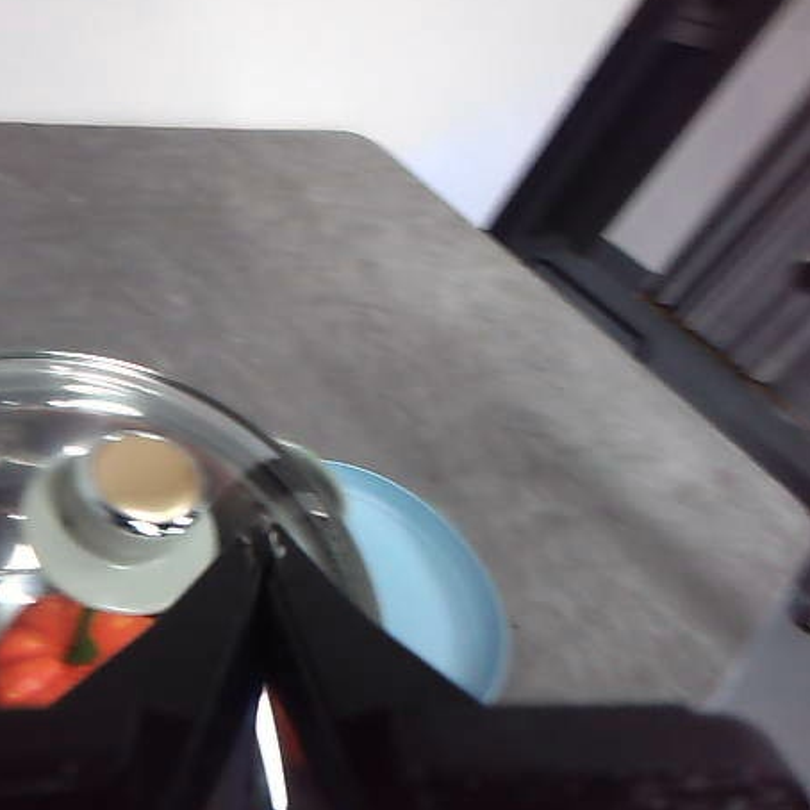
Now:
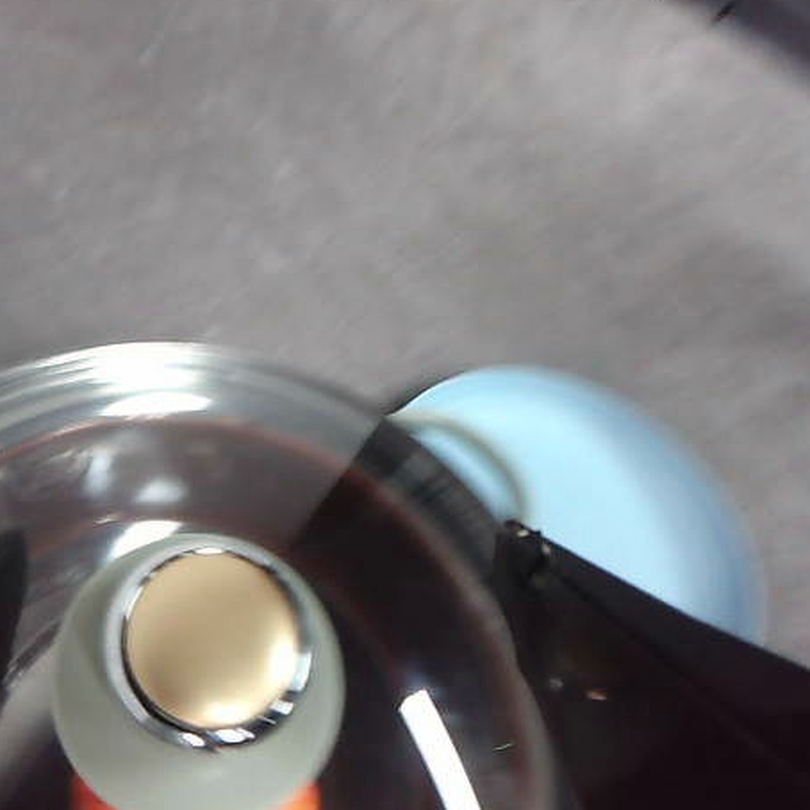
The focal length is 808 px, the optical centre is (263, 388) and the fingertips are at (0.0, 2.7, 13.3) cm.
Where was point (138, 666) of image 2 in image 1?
[95, 483]
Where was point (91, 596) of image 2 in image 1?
[54, 472]
